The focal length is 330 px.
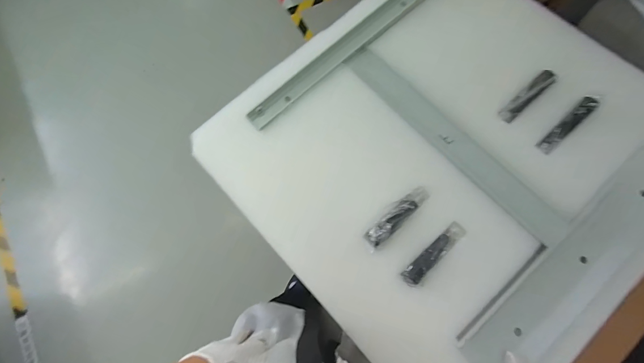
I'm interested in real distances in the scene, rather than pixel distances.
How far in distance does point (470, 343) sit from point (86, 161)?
74.04 inches

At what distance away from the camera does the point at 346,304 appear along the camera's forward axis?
51.6 cm

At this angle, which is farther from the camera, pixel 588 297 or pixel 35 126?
pixel 35 126

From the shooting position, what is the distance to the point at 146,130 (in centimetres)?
184.8

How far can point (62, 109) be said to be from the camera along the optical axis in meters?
1.654

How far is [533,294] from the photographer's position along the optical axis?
1.615 feet

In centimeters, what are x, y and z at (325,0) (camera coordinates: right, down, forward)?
(1.9, -94.6, 172.6)

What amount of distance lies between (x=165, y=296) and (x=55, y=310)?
16.54 inches

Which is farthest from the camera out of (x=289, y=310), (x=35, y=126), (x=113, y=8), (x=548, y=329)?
(x=113, y=8)

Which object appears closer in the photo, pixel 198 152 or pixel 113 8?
pixel 198 152

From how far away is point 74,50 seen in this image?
170.2 centimetres

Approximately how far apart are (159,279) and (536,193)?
1599 millimetres

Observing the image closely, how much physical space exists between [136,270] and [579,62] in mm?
1777

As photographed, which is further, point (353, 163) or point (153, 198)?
point (153, 198)

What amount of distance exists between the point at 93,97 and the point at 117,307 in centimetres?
106.5

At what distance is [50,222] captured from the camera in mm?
1505

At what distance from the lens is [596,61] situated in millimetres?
561

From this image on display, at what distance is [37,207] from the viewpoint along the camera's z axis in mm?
1501

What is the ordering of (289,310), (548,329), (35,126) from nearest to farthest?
(548,329), (289,310), (35,126)

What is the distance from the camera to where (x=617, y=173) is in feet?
1.760

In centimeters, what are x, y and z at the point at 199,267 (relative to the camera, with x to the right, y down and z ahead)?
(-59.5, 41.9, 160.2)

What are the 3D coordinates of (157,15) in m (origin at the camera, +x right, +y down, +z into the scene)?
(-1.007, -1.018, 2.029)

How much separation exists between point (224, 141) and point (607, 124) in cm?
64.7
